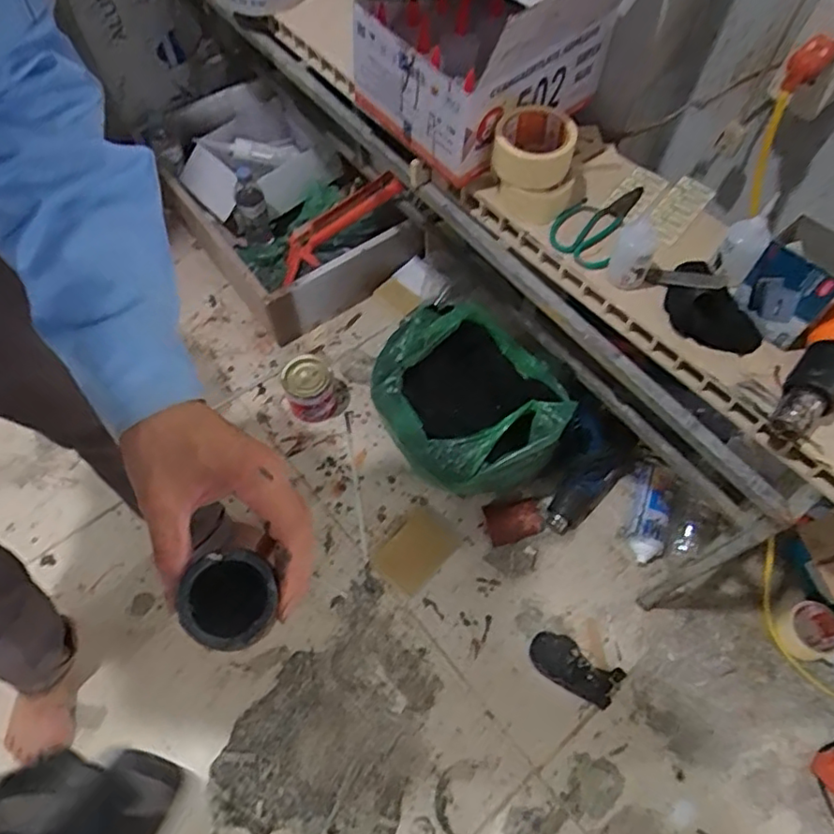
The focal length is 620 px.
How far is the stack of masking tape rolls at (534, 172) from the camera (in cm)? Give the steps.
Endpoints: (534, 105), (534, 226)
Physical size ~ 15.5 cm
Size in the image = 226 - 105 = 121 px
Depth = focal length * physical size / size in the image = 620 * 15.5 / 121 = 79.4 cm
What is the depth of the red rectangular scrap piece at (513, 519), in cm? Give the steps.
Endpoints: (483, 525), (543, 513)
Physical size ~ 11.3 cm
Size in the image = sqrt((543 - 483)**2 + (525 - 513)**2) = 61 px
Depth = focal length * physical size / size in the image = 620 * 11.3 / 61 = 114.9 cm
